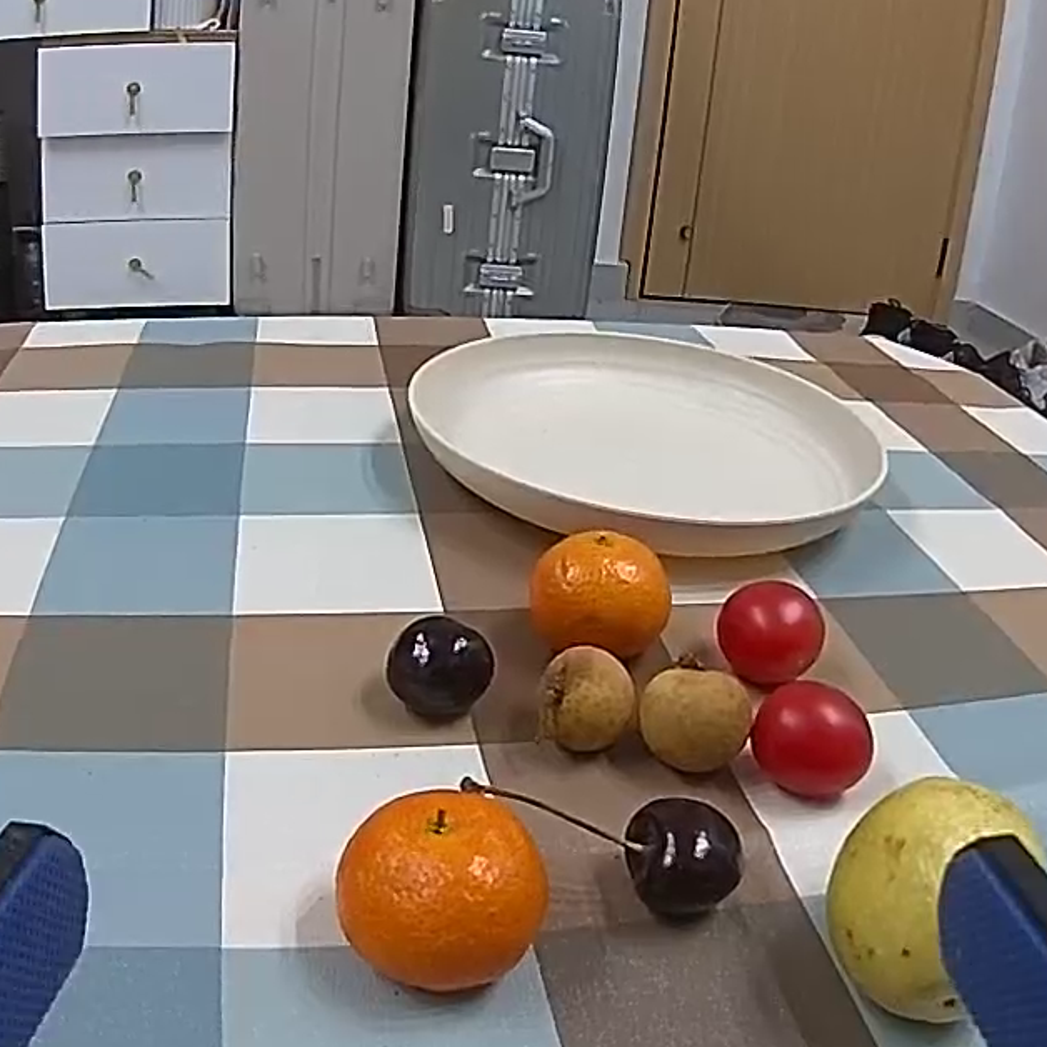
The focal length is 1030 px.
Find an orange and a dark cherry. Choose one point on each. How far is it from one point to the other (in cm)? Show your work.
Orange: at (440, 879), depth ~ 18.2 cm
Dark cherry: at (440, 661), depth ~ 26.3 cm
Gap across the image ~ 3.2 cm
Depth gap = 26.3 - 18.2 = 8.1 cm
Distance = sqrt(gap across the image**2 + depth gap**2) = sqrt(3.2**2 + 8.1**2) = 8.7 cm
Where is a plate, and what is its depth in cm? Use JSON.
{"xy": [701, 450], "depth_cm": 44.1}
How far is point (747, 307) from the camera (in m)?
2.410
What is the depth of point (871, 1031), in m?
0.188
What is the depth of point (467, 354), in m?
0.456
